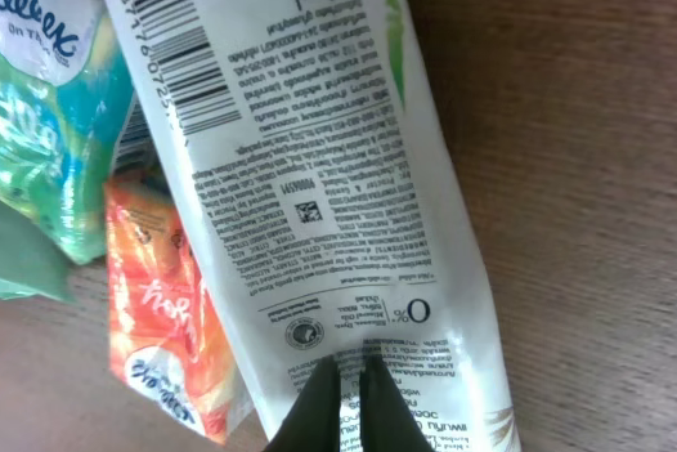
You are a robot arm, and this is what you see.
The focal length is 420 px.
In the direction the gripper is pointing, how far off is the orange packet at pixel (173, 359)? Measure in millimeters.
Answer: 18 millimeters
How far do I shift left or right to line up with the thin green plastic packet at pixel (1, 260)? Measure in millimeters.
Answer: 118 millimeters to the left
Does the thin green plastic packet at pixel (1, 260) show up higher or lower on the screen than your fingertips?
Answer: Higher
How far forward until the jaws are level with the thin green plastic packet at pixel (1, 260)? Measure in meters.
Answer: 0.052 meters
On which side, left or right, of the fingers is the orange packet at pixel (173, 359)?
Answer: Left
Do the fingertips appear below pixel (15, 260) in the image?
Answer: Yes
